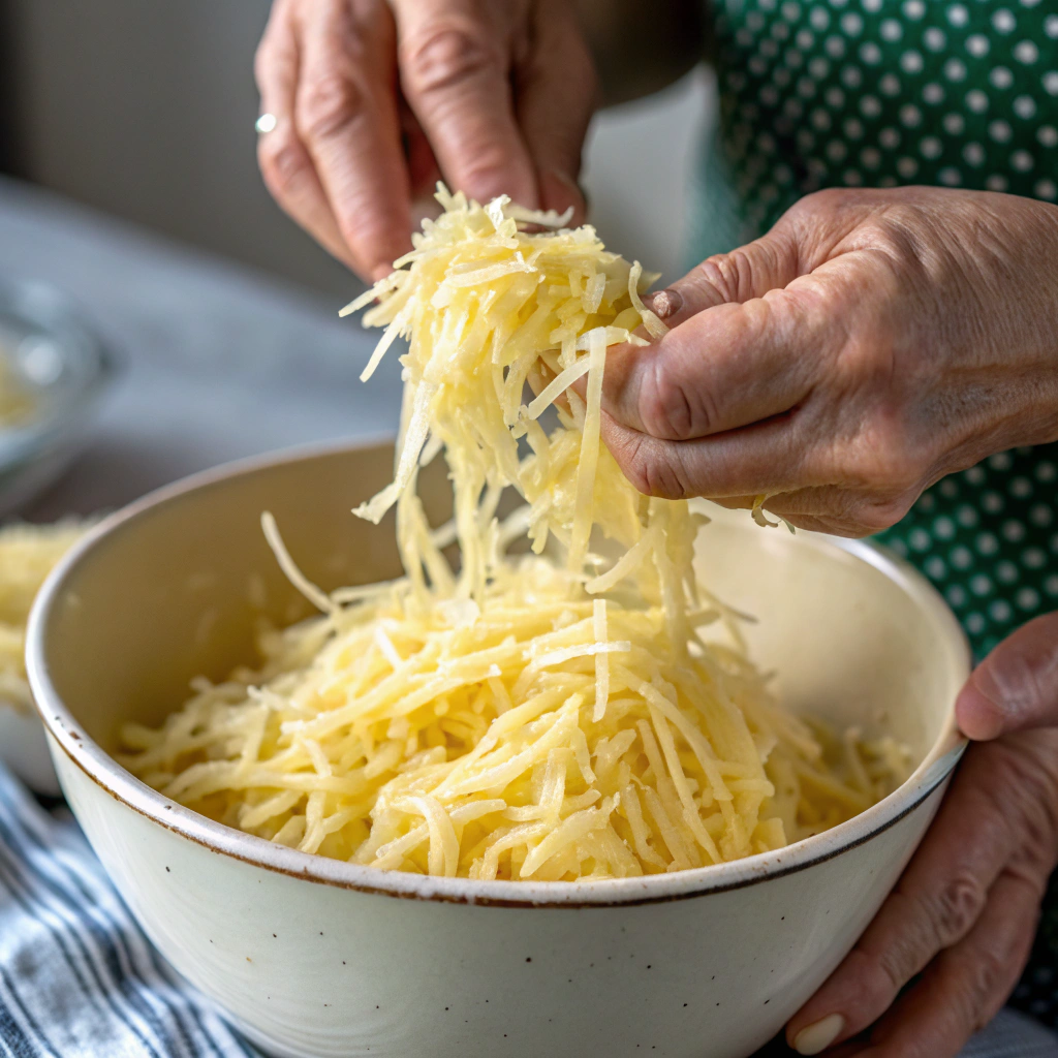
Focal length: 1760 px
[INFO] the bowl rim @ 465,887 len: 20.9 cm.
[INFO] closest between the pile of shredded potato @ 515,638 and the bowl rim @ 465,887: The bowl rim.
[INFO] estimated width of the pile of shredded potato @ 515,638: 18.3 cm.
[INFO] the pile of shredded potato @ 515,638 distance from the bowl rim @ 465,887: 11.8 cm.
